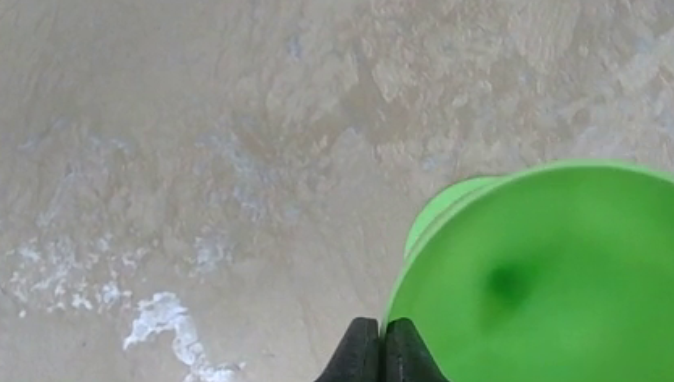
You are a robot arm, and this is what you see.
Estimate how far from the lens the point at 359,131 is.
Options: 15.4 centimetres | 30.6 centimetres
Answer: 30.6 centimetres
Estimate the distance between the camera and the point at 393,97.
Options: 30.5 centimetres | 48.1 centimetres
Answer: 30.5 centimetres
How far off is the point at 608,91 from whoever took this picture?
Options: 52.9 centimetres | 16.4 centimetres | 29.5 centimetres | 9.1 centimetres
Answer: 29.5 centimetres
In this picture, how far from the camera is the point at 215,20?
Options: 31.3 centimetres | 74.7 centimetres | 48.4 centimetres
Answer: 31.3 centimetres
